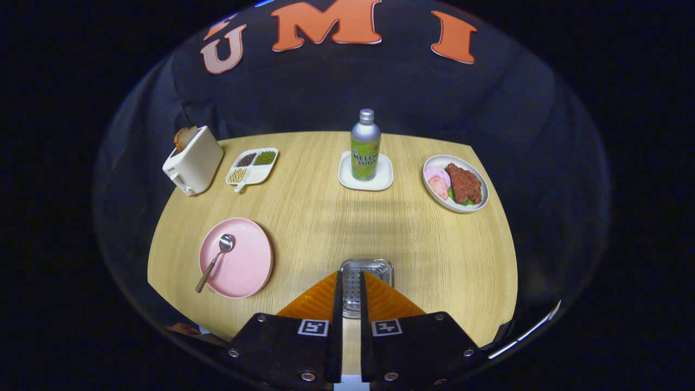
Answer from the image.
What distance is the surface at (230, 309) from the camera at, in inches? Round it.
Approx. 10 inches
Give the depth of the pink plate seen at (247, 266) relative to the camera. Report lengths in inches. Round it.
Approx. 12 inches
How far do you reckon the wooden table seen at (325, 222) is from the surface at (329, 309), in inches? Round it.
Approx. 12 inches
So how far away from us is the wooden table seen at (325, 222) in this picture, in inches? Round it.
Approx. 15 inches
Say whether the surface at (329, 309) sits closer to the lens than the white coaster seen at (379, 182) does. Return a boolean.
True
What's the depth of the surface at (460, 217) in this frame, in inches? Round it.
Approx. 14 inches
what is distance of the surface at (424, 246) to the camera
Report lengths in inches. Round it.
Approx. 13 inches
